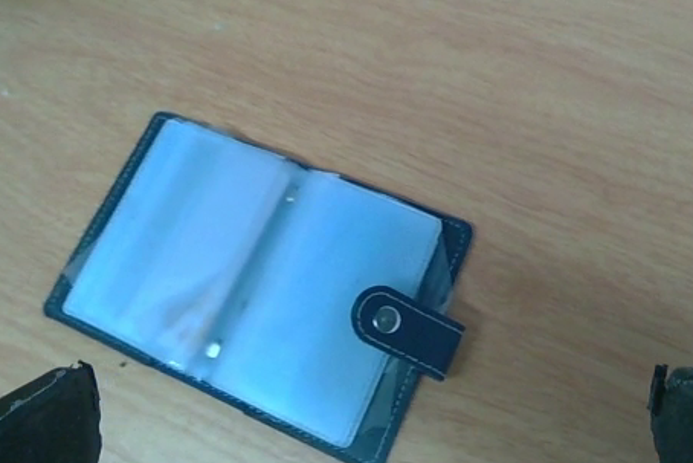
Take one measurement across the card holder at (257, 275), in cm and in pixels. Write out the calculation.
Physical span ≈ 10.0 cm
Edge pixels: (217, 396), (327, 172)
Span in the image = sqrt((327 - 217)^2 + (396 - 172)^2) = 250 px
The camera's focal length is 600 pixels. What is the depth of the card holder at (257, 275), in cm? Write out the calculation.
Distance = focal length * physical span / span in the image = 600 * 10.0 / 250 = 24.0 cm
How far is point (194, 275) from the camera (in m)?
0.246
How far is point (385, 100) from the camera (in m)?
0.274
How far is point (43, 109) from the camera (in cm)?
29.7
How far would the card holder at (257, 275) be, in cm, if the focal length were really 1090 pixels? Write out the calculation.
Distance = focal length * physical span / span in the image = 1090 * 10.0 / 250 = 43.6 cm
